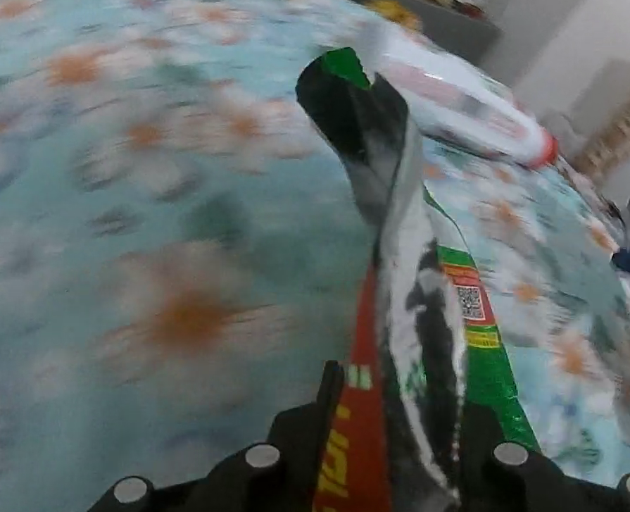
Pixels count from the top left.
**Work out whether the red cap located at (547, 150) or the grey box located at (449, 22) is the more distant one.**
The grey box.

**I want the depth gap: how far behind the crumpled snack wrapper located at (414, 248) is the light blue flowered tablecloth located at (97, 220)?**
5.8 centimetres.

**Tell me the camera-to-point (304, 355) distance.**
14.3 centimetres.

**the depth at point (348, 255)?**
18.0 centimetres.

